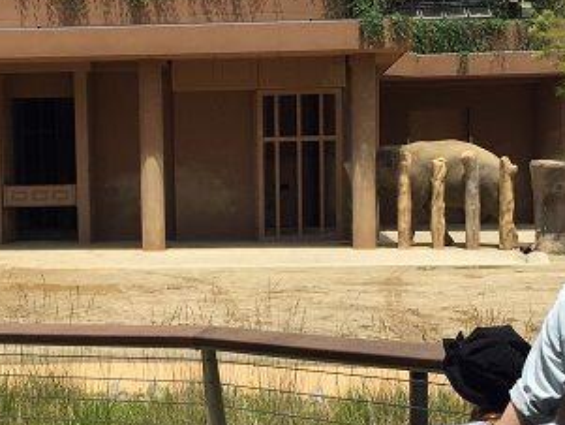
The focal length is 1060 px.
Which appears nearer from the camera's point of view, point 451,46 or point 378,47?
point 378,47

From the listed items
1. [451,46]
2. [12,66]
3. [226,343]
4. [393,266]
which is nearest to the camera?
[226,343]

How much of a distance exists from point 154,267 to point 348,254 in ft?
11.7

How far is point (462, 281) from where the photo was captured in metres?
14.3

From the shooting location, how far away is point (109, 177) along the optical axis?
21.6 m

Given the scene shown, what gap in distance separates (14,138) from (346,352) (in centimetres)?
1823

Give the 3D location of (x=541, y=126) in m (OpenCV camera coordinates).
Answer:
(6.04, -1.98, 25.44)

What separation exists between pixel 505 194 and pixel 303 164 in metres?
4.47

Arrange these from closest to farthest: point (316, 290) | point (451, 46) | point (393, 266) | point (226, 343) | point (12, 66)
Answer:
point (226, 343) < point (316, 290) < point (393, 266) < point (12, 66) < point (451, 46)

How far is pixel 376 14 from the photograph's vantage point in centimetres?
1847

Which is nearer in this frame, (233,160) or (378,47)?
(378,47)

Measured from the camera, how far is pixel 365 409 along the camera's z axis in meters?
5.26

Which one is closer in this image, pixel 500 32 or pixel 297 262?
pixel 297 262

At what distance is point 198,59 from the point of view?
1961 cm

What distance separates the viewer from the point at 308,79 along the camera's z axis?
65.9 feet

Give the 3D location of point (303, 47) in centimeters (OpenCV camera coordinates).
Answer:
(33, -271, 1778)

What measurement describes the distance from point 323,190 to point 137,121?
405cm

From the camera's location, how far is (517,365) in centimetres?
298

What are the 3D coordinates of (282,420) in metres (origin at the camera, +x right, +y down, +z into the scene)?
(0.00, 1.03, 5.23)

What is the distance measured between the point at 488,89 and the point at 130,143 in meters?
9.21

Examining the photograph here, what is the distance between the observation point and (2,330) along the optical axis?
203 inches

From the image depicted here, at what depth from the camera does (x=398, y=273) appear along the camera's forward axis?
15.2 meters

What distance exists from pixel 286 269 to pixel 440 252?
3438 mm
